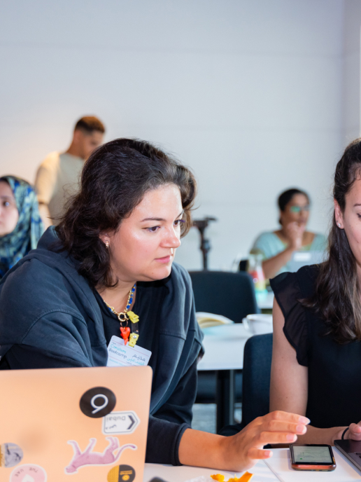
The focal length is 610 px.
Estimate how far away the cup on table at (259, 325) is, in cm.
228.9
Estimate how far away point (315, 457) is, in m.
1.172
